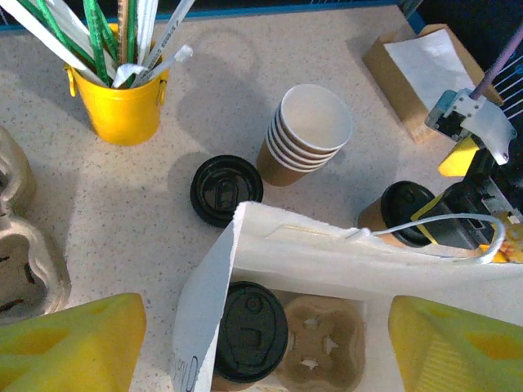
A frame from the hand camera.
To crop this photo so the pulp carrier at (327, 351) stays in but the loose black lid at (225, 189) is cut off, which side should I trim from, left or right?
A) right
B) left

B)

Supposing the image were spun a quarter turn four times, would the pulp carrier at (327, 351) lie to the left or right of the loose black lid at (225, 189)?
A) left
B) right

B)

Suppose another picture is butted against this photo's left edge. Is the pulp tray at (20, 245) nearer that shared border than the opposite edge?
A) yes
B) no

A)

